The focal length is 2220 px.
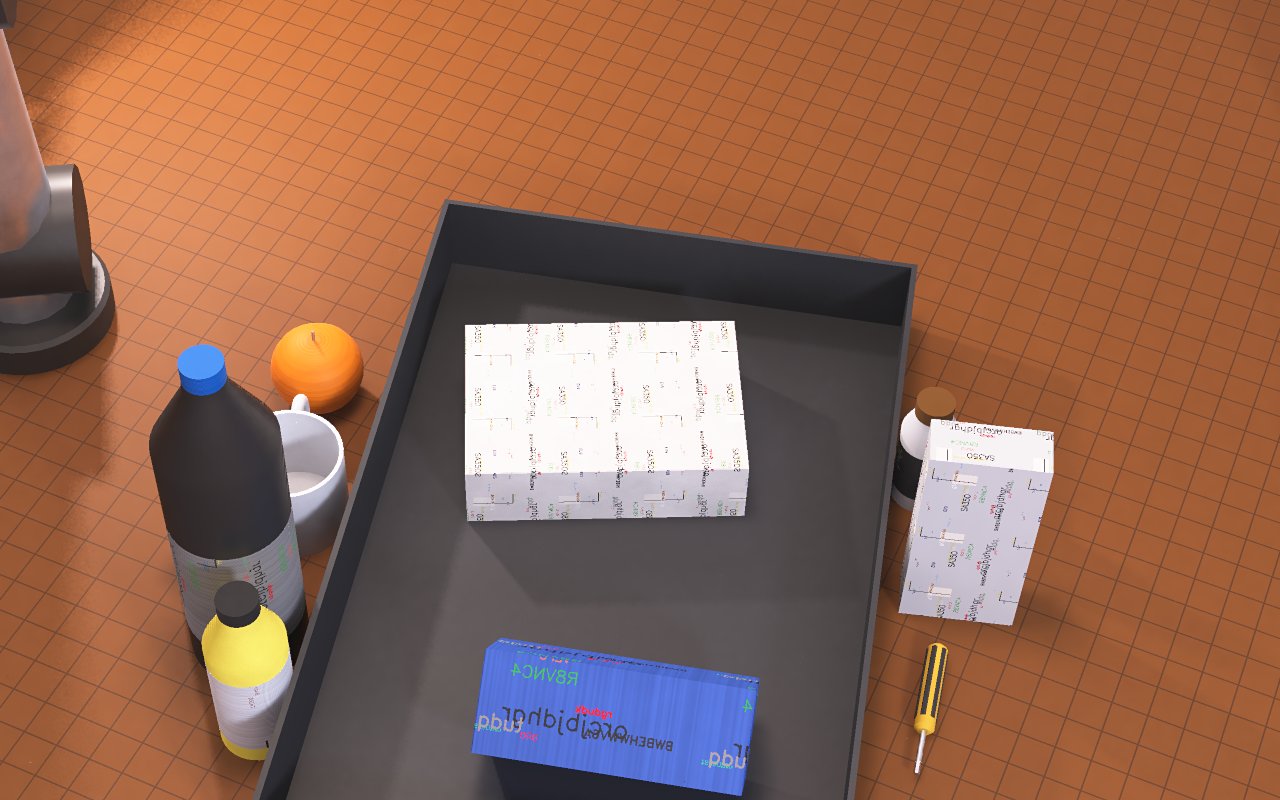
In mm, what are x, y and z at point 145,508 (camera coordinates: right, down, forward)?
(-389, 85, 1746)

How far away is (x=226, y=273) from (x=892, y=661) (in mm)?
670

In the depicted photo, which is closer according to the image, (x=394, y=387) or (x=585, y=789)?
(x=585, y=789)

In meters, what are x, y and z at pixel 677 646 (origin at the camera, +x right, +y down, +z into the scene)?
(0.028, 0.186, 1.672)

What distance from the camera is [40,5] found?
213.4 cm

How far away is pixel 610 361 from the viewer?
1.775m

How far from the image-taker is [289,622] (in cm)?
161.5

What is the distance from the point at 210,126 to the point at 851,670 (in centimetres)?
80.2

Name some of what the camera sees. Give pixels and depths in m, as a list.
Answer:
- screwdriver [929, 696]: 1.635 m

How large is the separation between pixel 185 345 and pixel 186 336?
1.0 centimetres

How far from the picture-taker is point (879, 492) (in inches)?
69.81

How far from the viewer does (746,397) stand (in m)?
1.834

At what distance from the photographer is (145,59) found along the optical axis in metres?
2.088

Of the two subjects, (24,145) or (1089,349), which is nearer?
(24,145)

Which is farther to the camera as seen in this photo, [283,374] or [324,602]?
[283,374]

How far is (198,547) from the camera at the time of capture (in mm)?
1518

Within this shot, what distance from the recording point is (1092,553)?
1744 millimetres

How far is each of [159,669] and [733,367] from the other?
19.79 inches
